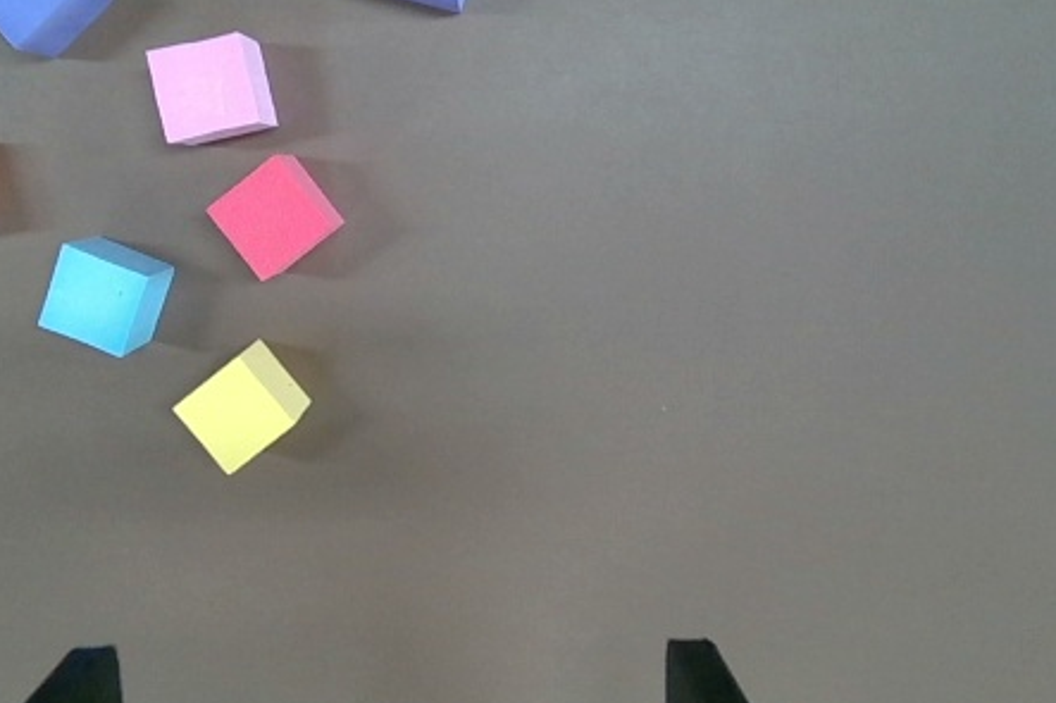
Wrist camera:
Query: What is the Euclidean distance between the pink cube at (272, 213) and the yellow matte foam cube at (251, 401)?
a: 24.1 centimetres
b: 12.7 centimetres
Result: b
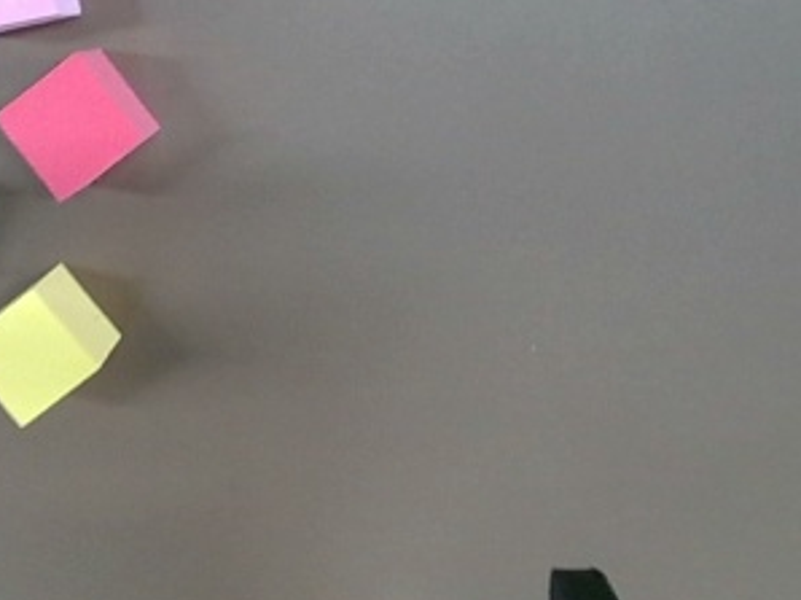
Query: What is the Euclidean distance between the pink cube at (81, 119) and the yellow matte foam cube at (47, 340)?
a: 12.8 centimetres
b: 8.7 centimetres
c: 27.9 centimetres
d: 18.9 centimetres
Result: a
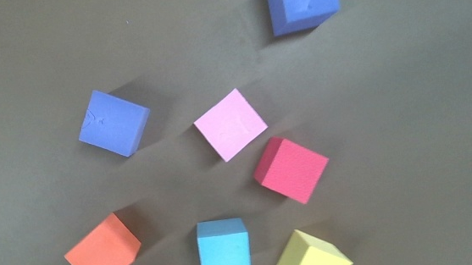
Query: What is the Euclidean distance between the pink cube at (231, 124) and the blue cube at (114, 122)?
a: 13.3 centimetres
b: 25.7 centimetres
Result: a
